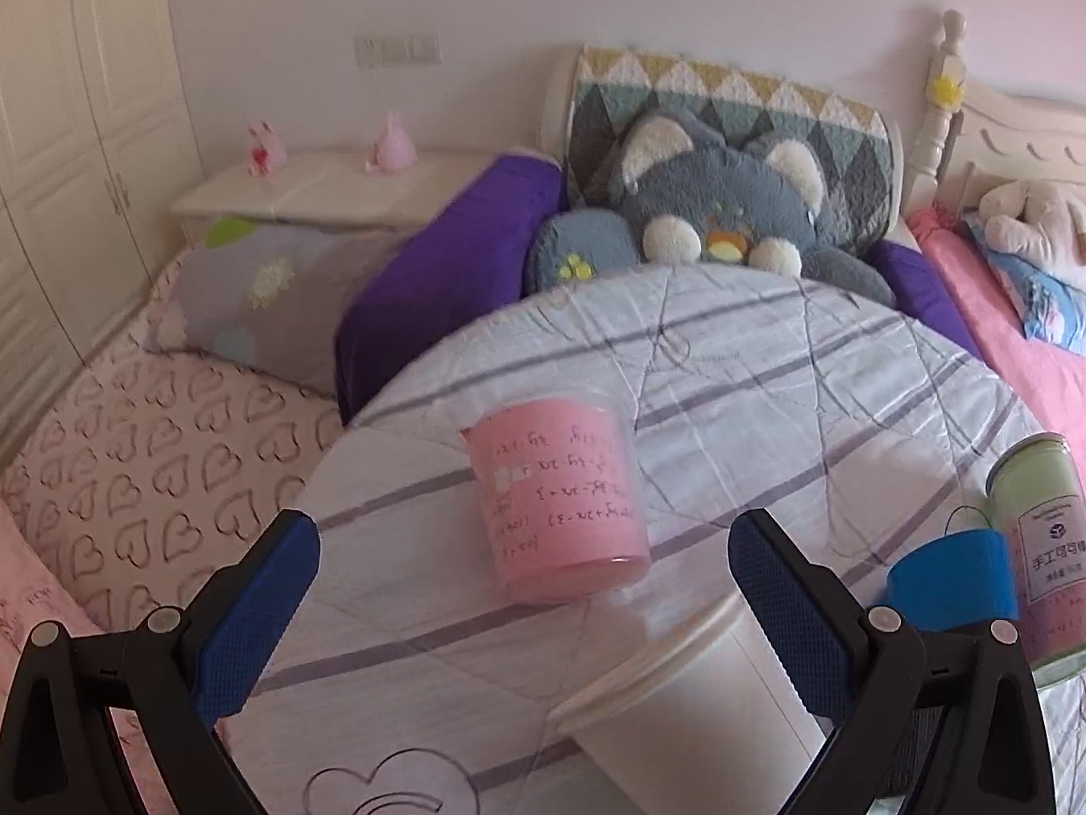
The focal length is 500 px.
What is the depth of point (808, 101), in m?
0.77
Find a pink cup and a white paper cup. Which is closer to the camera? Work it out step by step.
Pink cup: pixel (551, 464), depth ≈ 17.3 cm
White paper cup: pixel (699, 726), depth ≈ 10.0 cm
Comparison: 10.0 < 17.3
Closer to the camera: white paper cup
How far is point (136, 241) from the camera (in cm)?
132.1
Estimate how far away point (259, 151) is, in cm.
120.7
